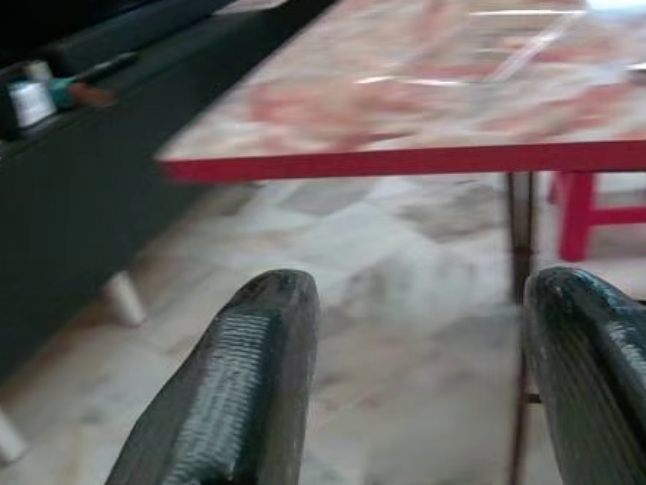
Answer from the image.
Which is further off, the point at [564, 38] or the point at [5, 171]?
The point at [5, 171]

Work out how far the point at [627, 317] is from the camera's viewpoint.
7.0 centimeters

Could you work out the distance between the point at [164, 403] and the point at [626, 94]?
39.2 centimeters

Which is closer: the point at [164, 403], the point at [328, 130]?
The point at [164, 403]

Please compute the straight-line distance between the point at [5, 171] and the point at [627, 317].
110.2 centimeters

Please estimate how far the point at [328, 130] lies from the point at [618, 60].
22.5 centimeters

